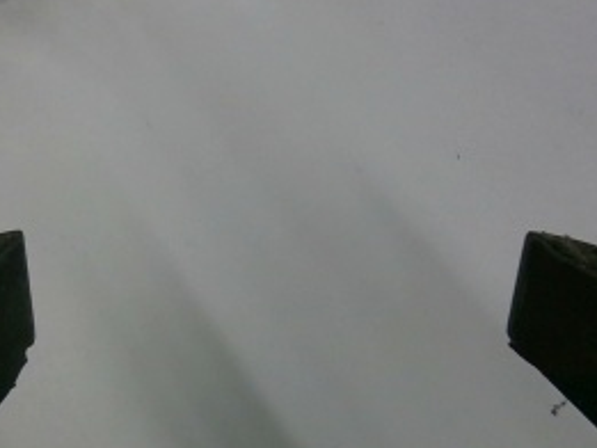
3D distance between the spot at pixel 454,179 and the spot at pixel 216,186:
3.9in.
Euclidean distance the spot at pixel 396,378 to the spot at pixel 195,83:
5.7in.
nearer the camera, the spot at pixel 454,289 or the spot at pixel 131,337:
The spot at pixel 131,337.
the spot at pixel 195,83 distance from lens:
8.6in.
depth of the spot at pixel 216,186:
7.8in.
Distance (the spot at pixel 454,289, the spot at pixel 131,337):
4.8in.
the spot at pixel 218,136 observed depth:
8.2in.
